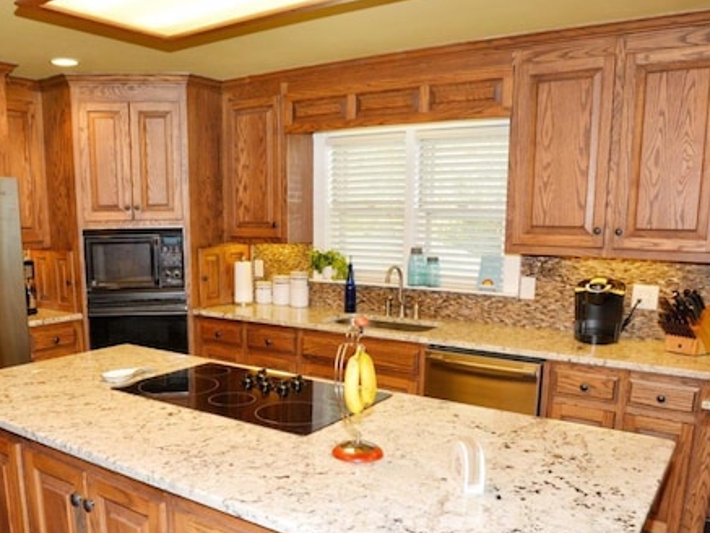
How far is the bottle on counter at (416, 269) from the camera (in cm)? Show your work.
Edge pixels: (417, 246), (416, 286)
Actual size ≈ 25.4 cm
Size in the image = √((417 − 416)² + (286 − 246)²) = 40 px
Focal length ≈ 670 px
Distance = focal length × actual size ÷ size in the image = 670 × 25.4 ÷ 40 = 425.4 cm
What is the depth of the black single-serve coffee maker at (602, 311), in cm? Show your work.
Edge pixels: (599, 277), (599, 345)
Actual size ≈ 33.7 cm
Size in the image = 345 − 277 = 68 px
Distance = focal length × actual size ÷ size in the image = 670 × 33.7 ÷ 68 = 332.0 cm
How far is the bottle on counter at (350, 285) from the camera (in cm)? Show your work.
Edge pixels: (350, 262), (350, 314)
Actual size ≈ 34.1 cm
Size in the image = 314 − 262 = 52 px
Distance = focal length × actual size ÷ size in the image = 670 × 34.1 ÷ 52 = 439.4 cm
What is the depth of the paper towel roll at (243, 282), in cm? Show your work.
Edge pixels: (243, 260), (244, 305)
Actual size ≈ 31.9 cm
Size in the image = √((244 − 243)² + (305 − 260)²) = 45 px
Distance = focal length × actual size ÷ size in the image = 670 × 31.9 ÷ 45 = 475.0 cm
